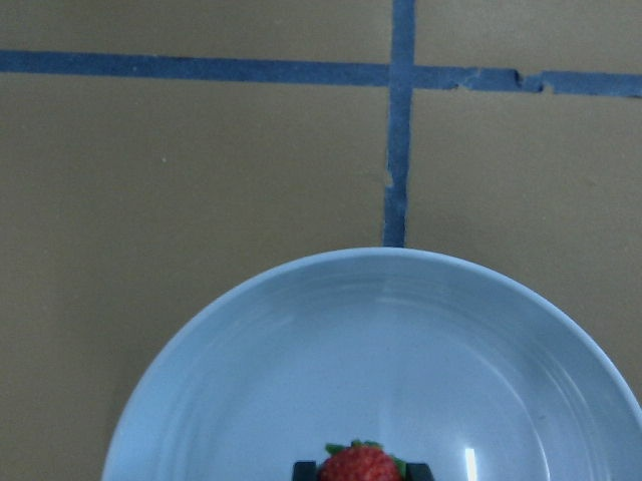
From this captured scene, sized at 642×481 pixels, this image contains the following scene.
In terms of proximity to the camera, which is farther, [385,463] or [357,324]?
[357,324]

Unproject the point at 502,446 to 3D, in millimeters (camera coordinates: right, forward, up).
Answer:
(73, 187, -84)

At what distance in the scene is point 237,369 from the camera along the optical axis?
18.5 centimetres

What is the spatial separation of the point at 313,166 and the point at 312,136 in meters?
0.01

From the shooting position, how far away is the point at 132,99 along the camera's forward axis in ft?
0.64

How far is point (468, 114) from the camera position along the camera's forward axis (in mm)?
192

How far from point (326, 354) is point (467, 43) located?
0.465ft

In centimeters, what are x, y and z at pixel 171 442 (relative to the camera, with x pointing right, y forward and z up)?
(-5.9, 18.1, -8.0)

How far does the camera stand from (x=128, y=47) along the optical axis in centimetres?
19.6

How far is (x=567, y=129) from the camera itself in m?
0.19

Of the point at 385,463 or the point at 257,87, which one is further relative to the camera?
the point at 257,87

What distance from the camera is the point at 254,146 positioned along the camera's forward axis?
0.19 meters

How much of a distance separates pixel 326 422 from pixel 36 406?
0.397ft

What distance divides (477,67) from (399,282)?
0.313ft

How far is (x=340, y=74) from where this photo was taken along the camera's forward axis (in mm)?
194

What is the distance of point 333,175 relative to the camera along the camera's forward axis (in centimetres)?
19.2

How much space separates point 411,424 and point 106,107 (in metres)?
0.18

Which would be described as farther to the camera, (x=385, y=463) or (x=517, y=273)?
(x=517, y=273)

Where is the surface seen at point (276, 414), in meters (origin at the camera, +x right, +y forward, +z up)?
(-0.019, 0.188, -0.071)

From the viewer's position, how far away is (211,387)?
183 millimetres

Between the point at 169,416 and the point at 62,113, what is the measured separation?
0.13m
